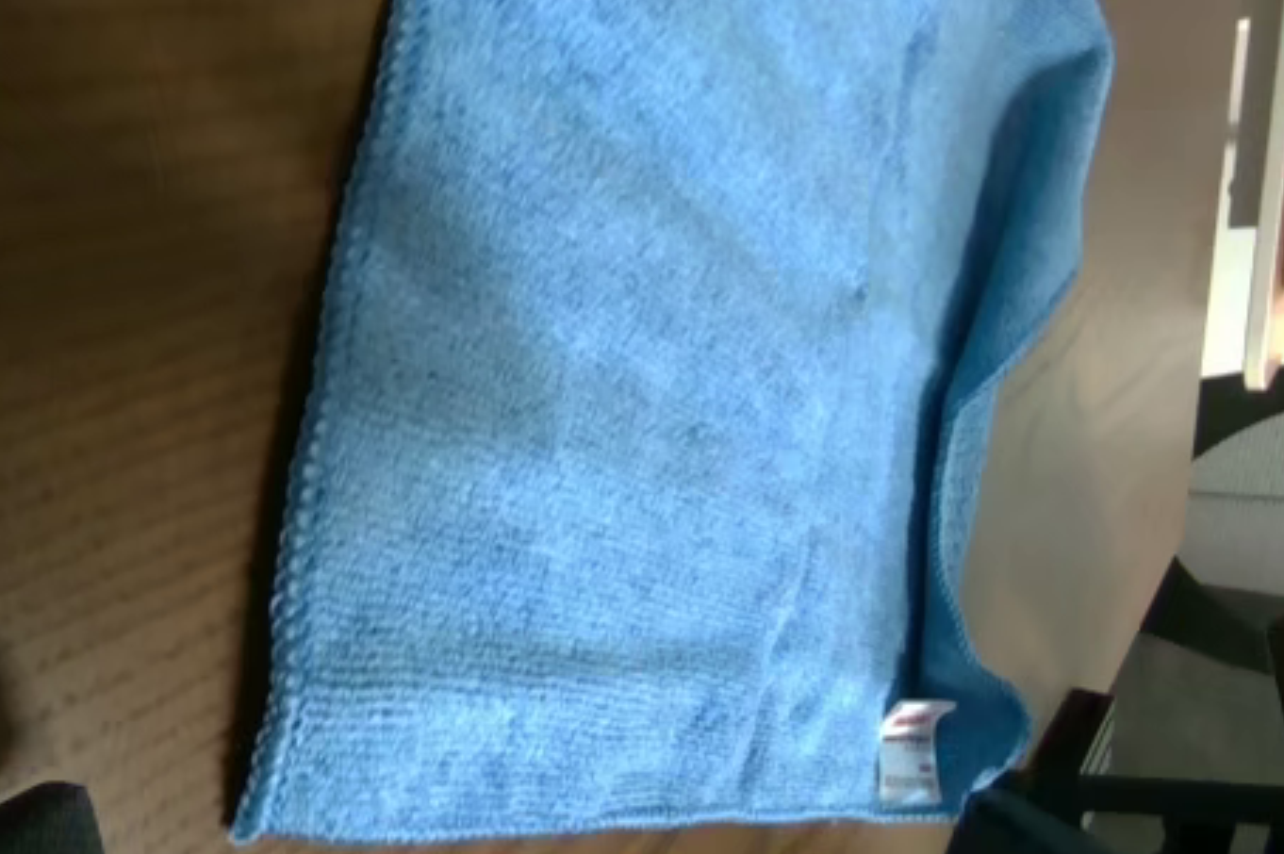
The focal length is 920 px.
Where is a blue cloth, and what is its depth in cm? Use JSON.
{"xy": [705, 261], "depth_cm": 18.4}
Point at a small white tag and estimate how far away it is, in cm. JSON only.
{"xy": [906, 736], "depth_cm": 29.1}
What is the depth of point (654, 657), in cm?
19.2
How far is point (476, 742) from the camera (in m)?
0.153
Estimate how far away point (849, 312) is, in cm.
23.4
